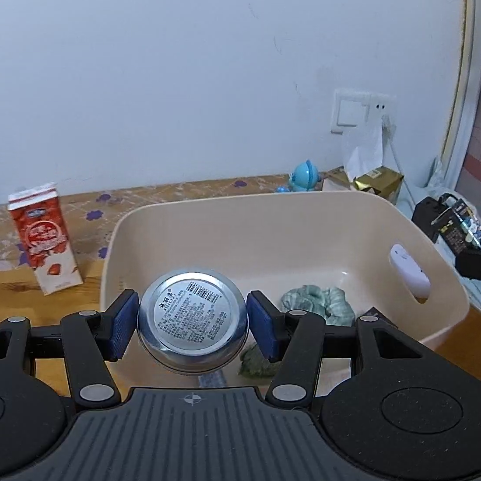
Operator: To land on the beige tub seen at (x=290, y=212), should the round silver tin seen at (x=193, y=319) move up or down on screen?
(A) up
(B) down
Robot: A
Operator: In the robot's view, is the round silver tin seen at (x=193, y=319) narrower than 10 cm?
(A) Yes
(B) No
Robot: A
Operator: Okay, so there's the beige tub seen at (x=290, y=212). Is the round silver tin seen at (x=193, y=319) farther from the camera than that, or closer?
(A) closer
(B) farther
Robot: A
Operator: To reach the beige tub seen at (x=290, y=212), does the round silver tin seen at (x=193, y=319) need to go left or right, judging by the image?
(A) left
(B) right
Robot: B
